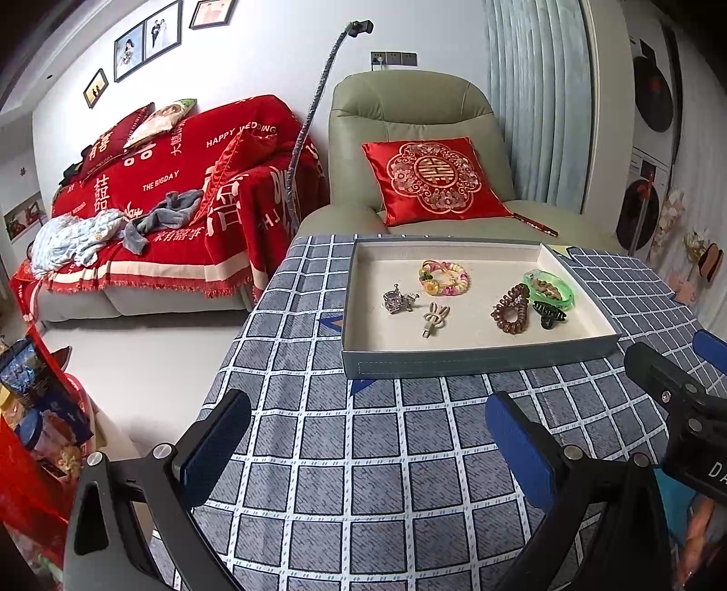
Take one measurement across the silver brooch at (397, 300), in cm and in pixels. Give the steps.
True span ≈ 3.4 cm
Endpoints: (384, 294), (412, 307)
Apparent span = √((412 − 384)² + (307 − 294)²) = 31 px
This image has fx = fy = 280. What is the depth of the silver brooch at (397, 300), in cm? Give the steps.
Depth = focal length × true span / apparent span = 280 × 3.4 / 31 = 30.7 cm
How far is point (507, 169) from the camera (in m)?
0.993
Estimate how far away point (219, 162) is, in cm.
81.9
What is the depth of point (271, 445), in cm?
18.9
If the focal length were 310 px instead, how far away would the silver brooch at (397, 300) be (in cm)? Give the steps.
Depth = focal length × true span / apparent span = 310 × 3.4 / 31 = 34.0 cm
